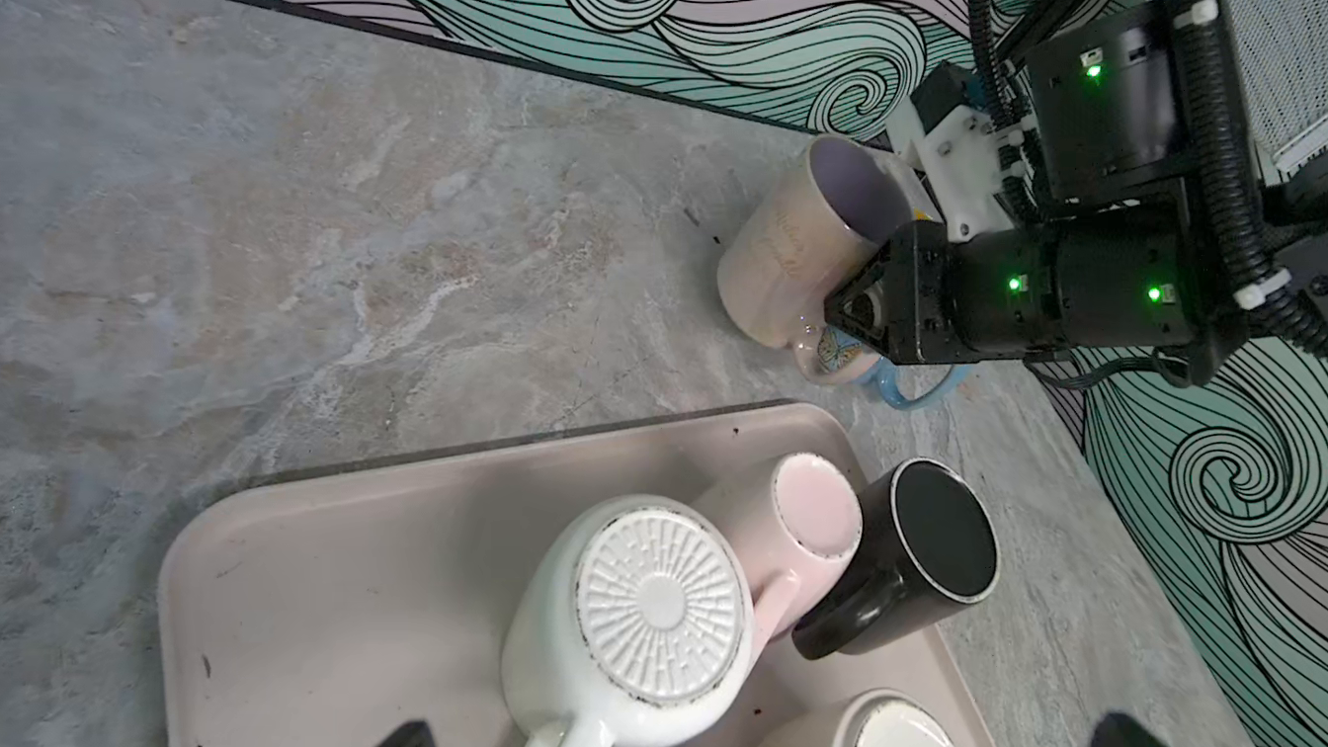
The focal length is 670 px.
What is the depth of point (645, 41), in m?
0.61
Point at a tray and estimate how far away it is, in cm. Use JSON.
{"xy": [337, 589], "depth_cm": 28.3}
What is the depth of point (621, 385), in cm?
42.3
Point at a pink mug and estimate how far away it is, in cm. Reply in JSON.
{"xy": [786, 511], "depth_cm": 30.3}
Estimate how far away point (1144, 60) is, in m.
0.24
